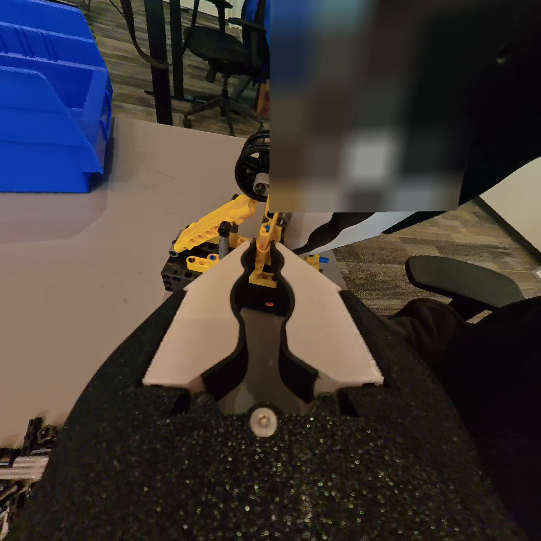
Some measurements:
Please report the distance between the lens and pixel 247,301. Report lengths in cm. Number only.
19
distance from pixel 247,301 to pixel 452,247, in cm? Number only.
204
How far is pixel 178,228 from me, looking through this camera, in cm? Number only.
24
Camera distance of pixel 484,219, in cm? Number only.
218
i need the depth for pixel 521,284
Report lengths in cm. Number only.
167
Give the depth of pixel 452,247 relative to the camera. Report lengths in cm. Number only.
175
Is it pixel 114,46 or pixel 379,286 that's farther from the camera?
pixel 114,46
